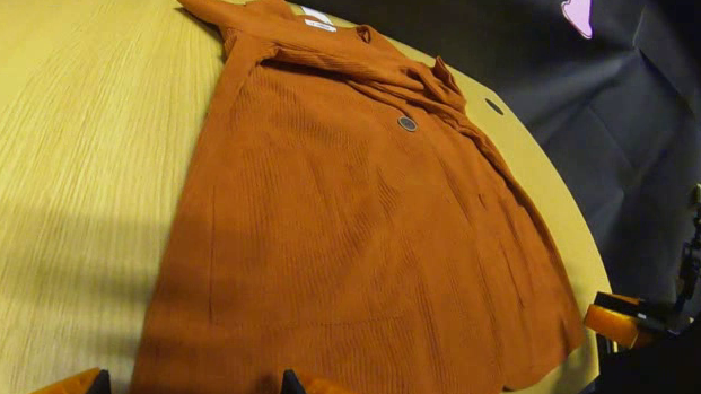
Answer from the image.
Q: Is pixel <191, 2> less than 31 in away from where the picture was taken? True or false?
A: true
Q: Compute the norm of the vector from pixel <122, 157> to pixel <391, 22>.
A: 25.6 in or so.
Q: Report the depth value at pixel <78, 207>.
A: 5.9 in or so.
Q: camera distance: pixel <76, 329> less than pixel <391, 22>? True or false?
A: true
